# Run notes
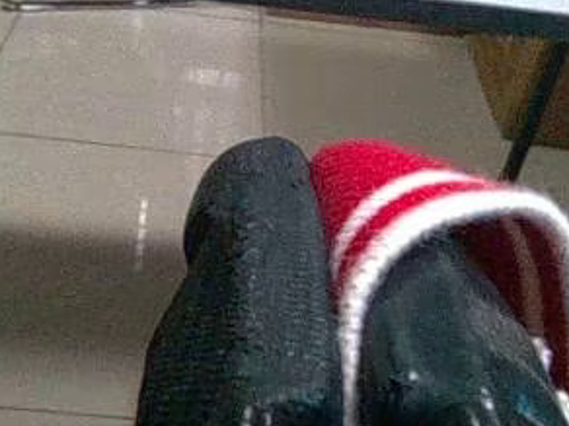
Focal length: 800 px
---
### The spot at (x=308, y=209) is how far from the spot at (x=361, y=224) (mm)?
5

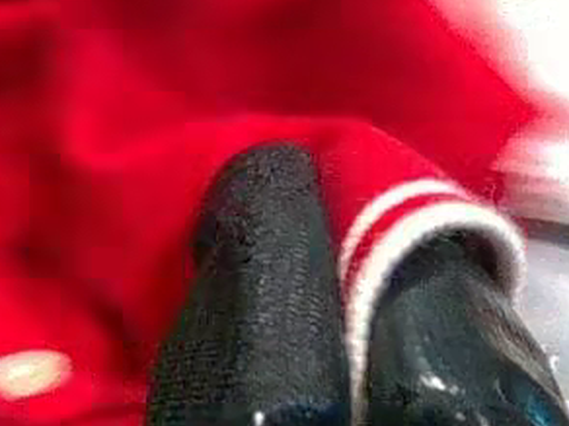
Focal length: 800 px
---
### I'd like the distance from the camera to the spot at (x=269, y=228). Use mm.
70

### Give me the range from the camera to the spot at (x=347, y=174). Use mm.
82

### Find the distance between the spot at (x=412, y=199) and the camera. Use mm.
74

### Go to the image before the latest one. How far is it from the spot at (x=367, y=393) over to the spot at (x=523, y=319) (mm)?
24

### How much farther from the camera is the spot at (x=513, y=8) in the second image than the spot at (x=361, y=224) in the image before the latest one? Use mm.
166

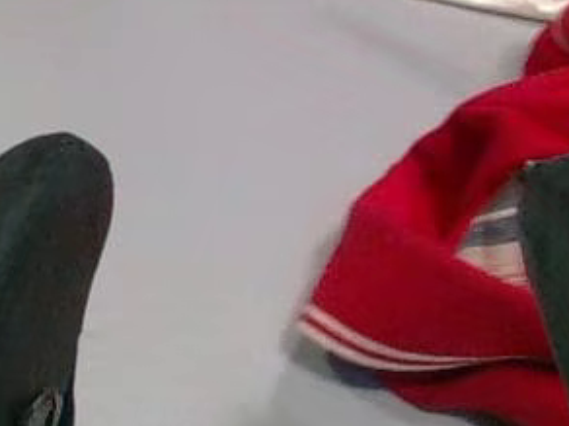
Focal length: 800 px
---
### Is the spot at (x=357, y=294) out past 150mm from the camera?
yes

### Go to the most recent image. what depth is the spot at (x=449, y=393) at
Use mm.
231

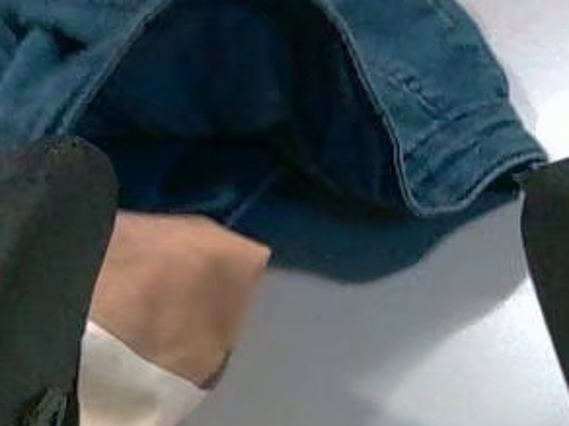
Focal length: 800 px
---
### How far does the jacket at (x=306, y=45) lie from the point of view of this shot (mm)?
230

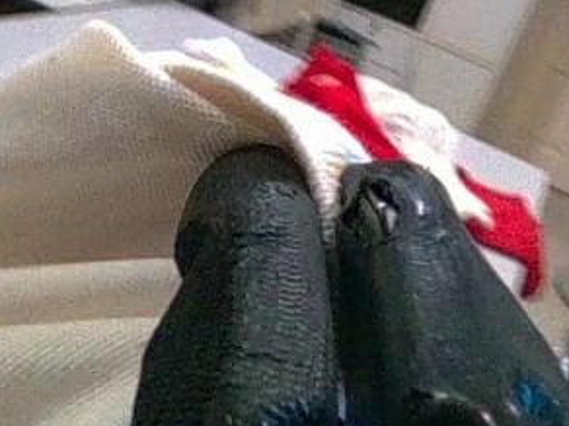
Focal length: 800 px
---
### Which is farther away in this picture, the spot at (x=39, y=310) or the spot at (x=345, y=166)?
spot at (x=39, y=310)

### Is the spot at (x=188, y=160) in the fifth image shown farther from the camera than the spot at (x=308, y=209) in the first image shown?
yes

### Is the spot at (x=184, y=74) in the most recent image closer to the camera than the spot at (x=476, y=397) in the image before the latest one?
yes

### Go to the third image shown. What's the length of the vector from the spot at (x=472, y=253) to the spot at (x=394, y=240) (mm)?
25

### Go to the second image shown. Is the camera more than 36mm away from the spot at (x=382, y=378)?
yes

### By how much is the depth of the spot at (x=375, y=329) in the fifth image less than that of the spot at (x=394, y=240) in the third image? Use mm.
159

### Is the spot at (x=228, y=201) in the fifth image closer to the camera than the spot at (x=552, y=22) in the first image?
yes

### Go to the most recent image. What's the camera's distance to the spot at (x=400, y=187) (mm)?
83

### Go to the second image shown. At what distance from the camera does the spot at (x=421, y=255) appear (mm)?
70

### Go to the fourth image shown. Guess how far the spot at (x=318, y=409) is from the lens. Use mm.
223

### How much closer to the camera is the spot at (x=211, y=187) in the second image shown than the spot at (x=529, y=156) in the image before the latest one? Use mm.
173

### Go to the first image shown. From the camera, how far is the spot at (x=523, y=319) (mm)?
81

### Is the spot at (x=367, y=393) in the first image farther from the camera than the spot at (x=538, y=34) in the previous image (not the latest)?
no

